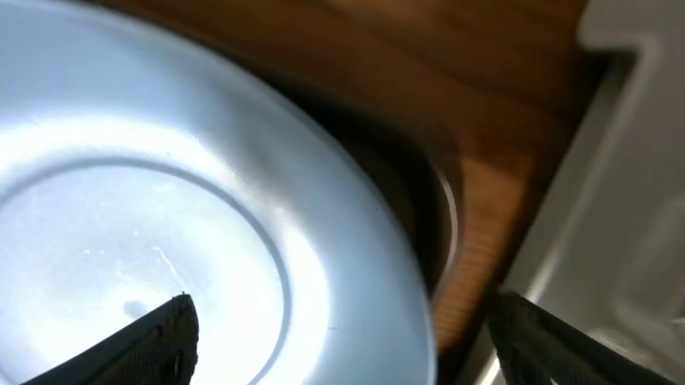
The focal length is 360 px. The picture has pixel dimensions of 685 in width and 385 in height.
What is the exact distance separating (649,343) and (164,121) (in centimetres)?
14.5

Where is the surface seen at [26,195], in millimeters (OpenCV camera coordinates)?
(-102, 1, 115)

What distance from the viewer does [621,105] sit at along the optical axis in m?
0.110

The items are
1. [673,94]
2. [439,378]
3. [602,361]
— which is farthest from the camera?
[439,378]

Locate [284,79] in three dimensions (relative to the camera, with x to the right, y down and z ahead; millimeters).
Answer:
(-19, -38, 121)

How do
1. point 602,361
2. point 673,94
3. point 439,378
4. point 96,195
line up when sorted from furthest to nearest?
point 439,378
point 96,195
point 673,94
point 602,361

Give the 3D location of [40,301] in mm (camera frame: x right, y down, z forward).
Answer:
(-111, 40, 131)

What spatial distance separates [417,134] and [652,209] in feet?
0.232

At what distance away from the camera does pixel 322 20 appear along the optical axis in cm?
11.8

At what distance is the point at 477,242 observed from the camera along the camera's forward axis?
0.150 metres

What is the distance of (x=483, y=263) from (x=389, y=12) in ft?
0.345

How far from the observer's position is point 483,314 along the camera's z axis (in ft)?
0.529

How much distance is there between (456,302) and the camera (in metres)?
0.157

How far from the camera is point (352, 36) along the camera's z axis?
0.120 m

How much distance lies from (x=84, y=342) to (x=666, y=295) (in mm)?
190

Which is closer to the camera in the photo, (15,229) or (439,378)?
(15,229)

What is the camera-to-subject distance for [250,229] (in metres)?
0.126

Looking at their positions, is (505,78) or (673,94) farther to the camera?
(505,78)

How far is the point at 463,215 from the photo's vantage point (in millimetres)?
145

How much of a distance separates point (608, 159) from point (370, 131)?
74mm

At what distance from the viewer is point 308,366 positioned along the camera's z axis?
148 millimetres

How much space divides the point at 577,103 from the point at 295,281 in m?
0.126

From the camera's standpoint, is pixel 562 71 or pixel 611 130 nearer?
pixel 611 130
